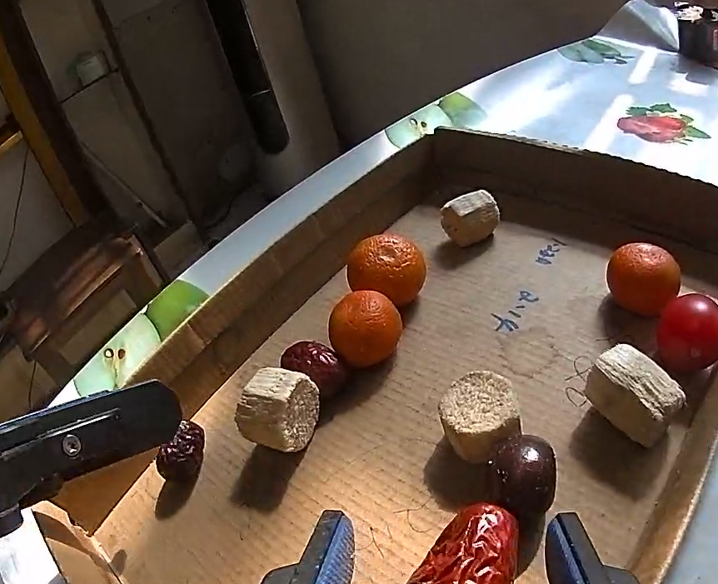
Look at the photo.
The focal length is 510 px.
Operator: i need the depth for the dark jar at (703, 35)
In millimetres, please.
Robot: 438 mm
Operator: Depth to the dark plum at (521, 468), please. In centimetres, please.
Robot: 14 cm
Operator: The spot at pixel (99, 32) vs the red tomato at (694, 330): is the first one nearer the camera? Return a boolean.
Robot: False
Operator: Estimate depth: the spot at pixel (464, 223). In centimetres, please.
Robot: 25 cm
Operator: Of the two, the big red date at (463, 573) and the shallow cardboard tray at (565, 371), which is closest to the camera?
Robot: The big red date
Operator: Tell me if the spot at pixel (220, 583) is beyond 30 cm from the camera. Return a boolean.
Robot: False
